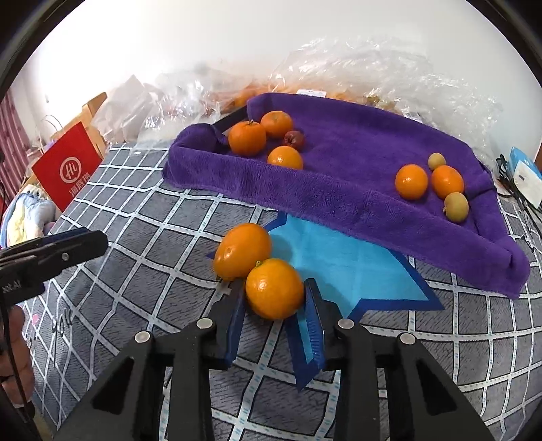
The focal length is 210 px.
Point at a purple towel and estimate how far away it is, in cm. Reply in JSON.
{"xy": [356, 147], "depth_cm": 22.2}
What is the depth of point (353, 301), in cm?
12.0
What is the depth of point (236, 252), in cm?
12.1
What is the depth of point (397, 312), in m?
0.110
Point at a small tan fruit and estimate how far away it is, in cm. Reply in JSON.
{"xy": [435, 159], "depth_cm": 18.0}
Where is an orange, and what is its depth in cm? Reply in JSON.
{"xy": [273, 287], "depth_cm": 10.4}
